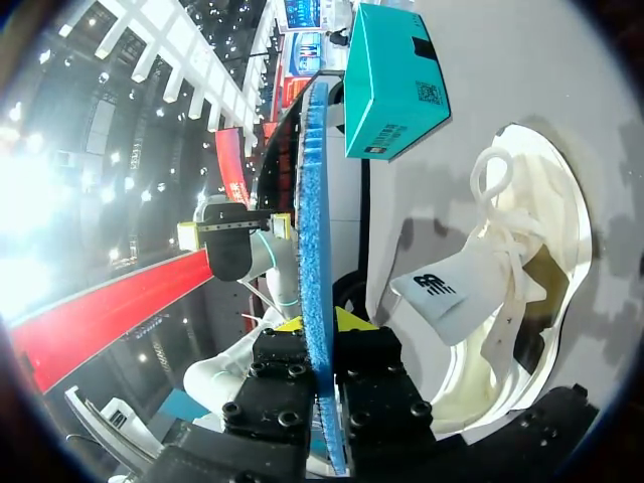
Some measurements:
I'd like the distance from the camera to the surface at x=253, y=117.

About 557.2 centimetres from the camera.

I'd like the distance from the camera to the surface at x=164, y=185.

About 401.6 centimetres from the camera.

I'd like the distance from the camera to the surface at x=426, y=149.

About 38.7 centimetres from the camera.

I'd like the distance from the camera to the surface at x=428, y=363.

About 33.5 centimetres from the camera.

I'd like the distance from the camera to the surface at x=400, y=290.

About 11.5 centimetres from the camera.

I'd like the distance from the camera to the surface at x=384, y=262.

About 69.7 centimetres from the camera.

